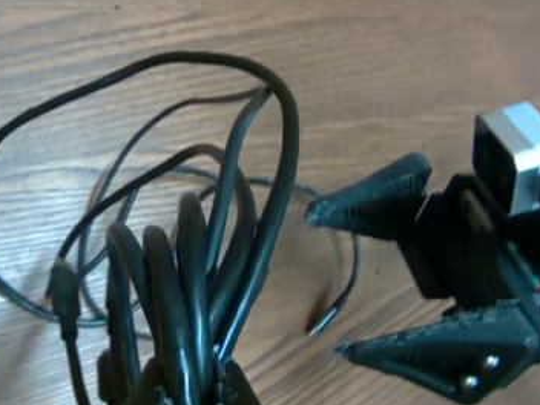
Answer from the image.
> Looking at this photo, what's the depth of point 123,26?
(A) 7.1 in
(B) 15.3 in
B
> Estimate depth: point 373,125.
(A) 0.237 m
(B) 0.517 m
B
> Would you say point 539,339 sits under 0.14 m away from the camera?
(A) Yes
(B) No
B
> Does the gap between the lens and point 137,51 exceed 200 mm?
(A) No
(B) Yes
B
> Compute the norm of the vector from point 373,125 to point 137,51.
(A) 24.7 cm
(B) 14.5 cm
A
